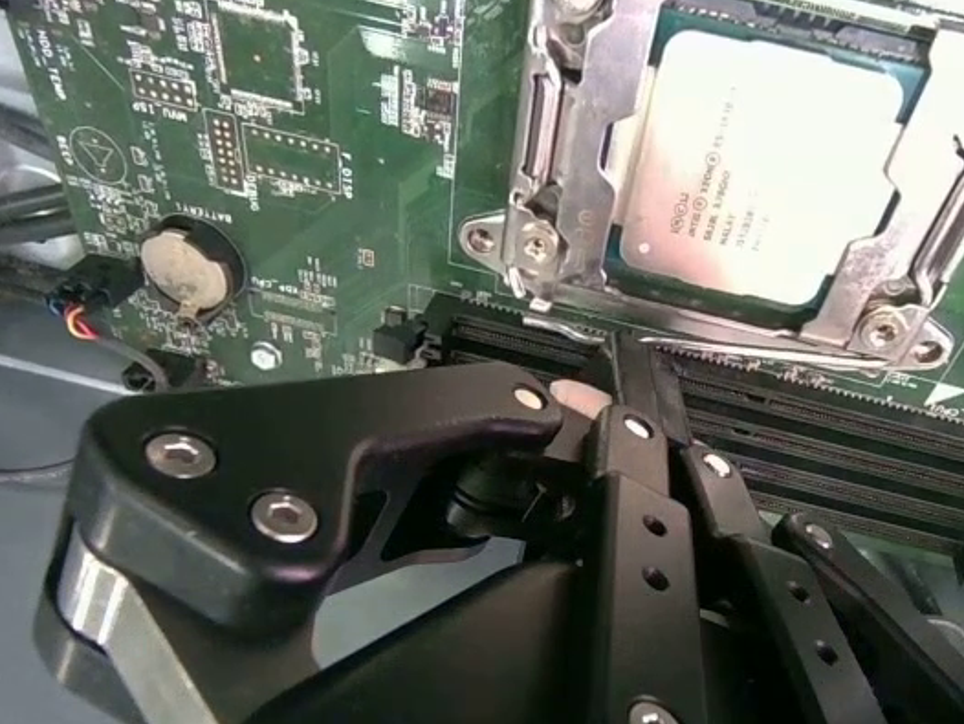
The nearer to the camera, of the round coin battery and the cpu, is the cpu.
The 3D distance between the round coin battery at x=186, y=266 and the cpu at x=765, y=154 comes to 127 mm.
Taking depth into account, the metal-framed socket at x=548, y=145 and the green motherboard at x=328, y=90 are 44 mm apart.
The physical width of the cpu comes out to 45 mm.
